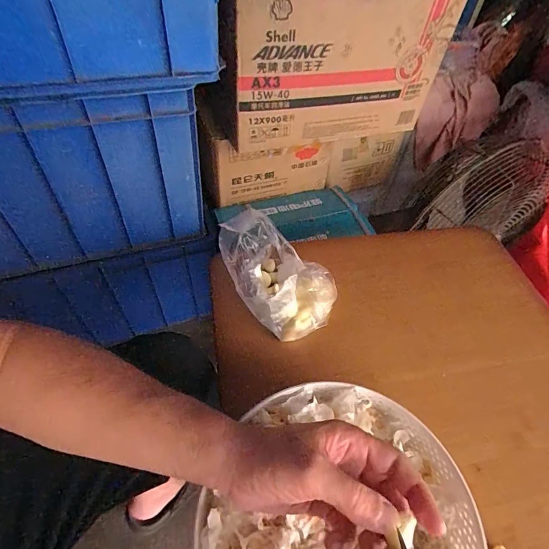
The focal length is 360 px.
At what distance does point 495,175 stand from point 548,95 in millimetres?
455

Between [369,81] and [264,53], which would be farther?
[369,81]

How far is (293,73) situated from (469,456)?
22.90 inches

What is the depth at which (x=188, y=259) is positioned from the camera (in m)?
0.787

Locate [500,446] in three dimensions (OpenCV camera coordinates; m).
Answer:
(0.251, 0.191, 0.404)

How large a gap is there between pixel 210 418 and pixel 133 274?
546 millimetres

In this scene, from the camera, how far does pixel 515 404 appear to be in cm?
43.6

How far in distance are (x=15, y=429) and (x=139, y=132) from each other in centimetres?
43.5

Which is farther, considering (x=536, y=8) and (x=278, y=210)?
(x=536, y=8)

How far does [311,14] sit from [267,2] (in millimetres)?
62

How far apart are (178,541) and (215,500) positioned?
1.756 feet

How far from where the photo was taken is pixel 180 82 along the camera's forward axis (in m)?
0.521

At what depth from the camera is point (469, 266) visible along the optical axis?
22.45 inches

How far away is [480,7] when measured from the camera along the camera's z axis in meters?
1.086

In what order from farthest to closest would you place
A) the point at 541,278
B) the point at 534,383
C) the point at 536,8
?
the point at 536,8, the point at 541,278, the point at 534,383

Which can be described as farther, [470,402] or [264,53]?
[264,53]

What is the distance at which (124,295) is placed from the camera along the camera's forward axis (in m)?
0.774

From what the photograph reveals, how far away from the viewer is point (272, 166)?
0.775 m

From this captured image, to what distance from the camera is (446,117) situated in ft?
3.381

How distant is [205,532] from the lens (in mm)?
296

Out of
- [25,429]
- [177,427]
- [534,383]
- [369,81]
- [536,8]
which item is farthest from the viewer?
[536,8]

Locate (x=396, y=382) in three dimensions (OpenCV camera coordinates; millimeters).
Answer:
(150, 132, 445)

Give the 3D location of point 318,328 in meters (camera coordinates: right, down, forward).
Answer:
(0.059, 0.072, 0.487)
